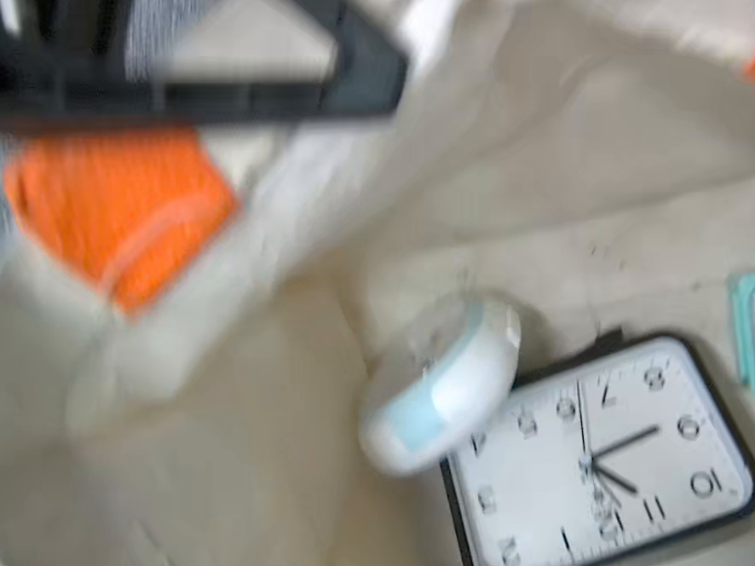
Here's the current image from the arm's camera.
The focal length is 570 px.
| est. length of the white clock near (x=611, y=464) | 15.0 centimeters |
